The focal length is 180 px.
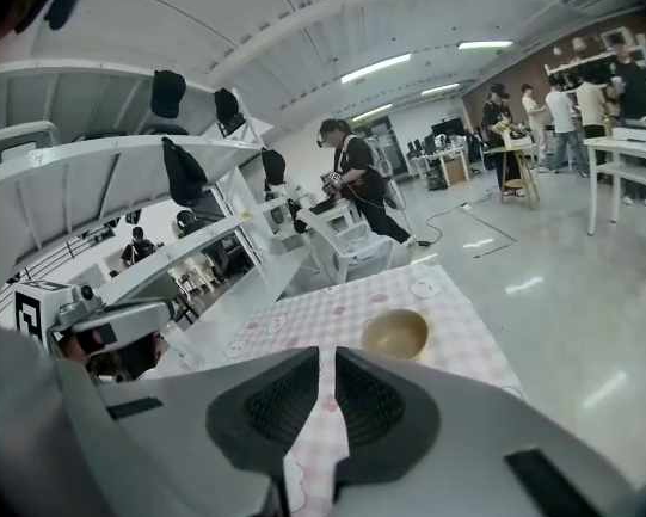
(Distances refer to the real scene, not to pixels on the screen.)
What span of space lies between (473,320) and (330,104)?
16.381ft

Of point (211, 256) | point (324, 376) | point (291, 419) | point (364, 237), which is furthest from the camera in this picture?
point (211, 256)

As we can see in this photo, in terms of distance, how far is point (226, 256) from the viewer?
175.1 cm

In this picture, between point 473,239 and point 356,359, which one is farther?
point 473,239

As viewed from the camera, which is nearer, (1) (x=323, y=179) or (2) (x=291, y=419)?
(2) (x=291, y=419)

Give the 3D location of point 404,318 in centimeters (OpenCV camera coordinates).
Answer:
(15.3, 11.3, 31.2)

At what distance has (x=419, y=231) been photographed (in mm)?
2132

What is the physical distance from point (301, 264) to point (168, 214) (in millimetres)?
3639

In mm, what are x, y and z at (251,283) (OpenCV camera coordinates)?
(-496, 172, 1196)

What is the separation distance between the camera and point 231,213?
1525 mm

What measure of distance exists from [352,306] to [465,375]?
309 mm

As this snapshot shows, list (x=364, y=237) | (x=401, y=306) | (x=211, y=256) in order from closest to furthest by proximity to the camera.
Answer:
1. (x=401, y=306)
2. (x=364, y=237)
3. (x=211, y=256)

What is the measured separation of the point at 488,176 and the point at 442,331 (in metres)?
4.437

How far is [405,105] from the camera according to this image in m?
3.772

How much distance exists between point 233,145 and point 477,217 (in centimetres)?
251.4

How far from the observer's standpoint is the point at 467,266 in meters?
1.213

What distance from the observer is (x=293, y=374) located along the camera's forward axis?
0.075 meters

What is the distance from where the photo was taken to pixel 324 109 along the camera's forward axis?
12.102 ft

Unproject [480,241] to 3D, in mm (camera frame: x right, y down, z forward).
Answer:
(1500, -166, 1370)

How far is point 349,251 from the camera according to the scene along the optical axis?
116.4cm

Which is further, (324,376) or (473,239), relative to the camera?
(473,239)

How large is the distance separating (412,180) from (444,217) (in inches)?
129.97

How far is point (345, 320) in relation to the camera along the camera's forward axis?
0.436 meters
